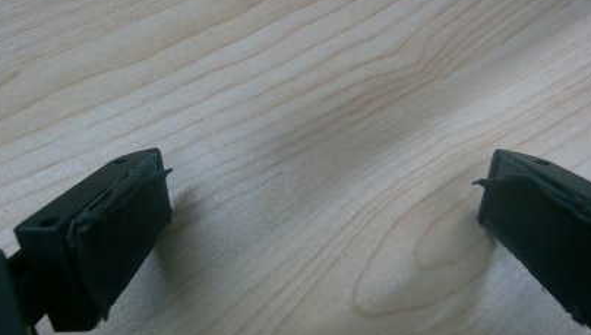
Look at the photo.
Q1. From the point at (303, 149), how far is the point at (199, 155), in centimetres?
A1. 3.5 centimetres

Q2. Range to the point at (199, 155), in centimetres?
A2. 10.7 centimetres

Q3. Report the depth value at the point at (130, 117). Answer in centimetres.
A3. 11.1 centimetres

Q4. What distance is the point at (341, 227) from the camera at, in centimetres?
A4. 9.9 centimetres

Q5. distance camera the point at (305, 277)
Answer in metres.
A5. 0.094 metres

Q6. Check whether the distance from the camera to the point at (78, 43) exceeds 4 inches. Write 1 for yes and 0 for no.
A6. 1

